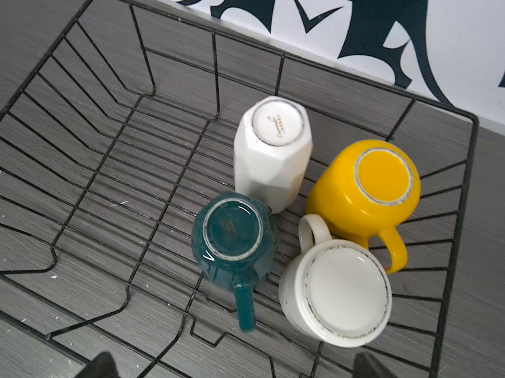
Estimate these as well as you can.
Query: To push the yellow mug near (366, 193) away from the teal faceted mug near (233, 231), should I put my hand on the left or right side of the yellow mug near (366, 193), as seen from the camera?
Result: left
Query: Using pixel coordinates with the origin at the top-left corner, does the teal faceted mug near (233, 231) have a smaller x value than the white mug near (334, 281)?
Result: yes
Query: After a horizontal flip (left swapped with right), which half of the image would the yellow mug near (366, 193) be in, right or left?
Result: left
